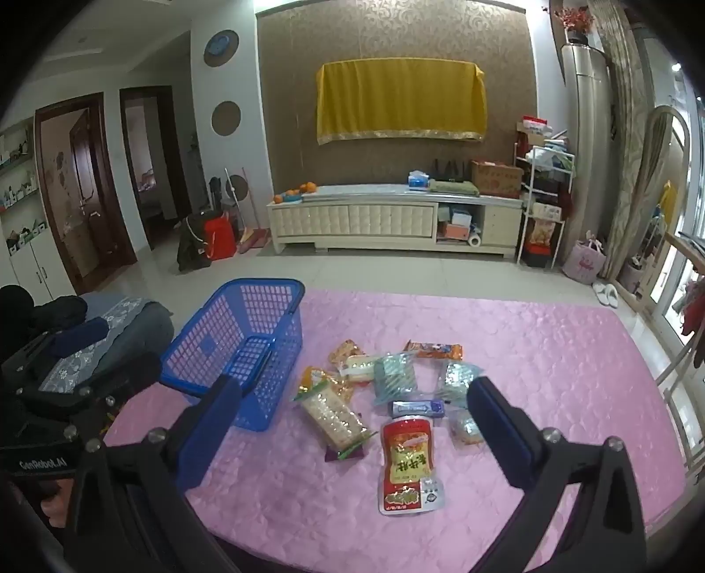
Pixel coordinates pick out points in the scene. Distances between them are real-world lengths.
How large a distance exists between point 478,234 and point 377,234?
661 millimetres

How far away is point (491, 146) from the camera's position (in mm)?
1463

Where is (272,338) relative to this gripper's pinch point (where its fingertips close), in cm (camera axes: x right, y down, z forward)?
(-11.2, 1.5, 21.4)

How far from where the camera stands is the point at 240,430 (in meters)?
0.347

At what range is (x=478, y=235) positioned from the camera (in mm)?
1568

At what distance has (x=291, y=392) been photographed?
0.410 m

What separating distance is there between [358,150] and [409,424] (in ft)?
5.924

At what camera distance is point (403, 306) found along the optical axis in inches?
22.73

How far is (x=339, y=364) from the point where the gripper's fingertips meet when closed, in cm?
32.5

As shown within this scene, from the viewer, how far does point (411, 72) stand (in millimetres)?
1220

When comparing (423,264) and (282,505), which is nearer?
(282,505)

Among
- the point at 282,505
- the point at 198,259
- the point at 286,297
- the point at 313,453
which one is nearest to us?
the point at 282,505

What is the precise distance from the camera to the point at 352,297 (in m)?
0.616

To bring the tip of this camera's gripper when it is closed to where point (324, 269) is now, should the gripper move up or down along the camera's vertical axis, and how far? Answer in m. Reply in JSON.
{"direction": "up", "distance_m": 0.221}

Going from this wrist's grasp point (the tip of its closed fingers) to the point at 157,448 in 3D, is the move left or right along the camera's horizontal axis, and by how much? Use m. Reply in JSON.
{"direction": "left", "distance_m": 0.059}

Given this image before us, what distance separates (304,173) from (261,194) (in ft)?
1.285

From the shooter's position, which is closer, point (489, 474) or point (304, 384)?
point (489, 474)

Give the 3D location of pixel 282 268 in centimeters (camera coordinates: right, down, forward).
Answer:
(-46.9, -20.5, 167.7)

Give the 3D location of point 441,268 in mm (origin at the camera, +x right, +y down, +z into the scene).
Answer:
(512, -187, 1536)

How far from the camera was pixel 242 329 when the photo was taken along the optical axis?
50.9 cm

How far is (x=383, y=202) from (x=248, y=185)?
1.125m

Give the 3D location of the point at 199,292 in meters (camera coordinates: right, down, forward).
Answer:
(-1.006, -0.053, 1.537)

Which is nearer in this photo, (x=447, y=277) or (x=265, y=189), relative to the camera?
(x=447, y=277)

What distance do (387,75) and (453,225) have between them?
108.0 centimetres

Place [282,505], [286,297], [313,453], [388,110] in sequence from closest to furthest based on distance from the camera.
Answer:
[282,505], [313,453], [286,297], [388,110]

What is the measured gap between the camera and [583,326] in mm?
464

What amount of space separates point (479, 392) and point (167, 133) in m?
3.820
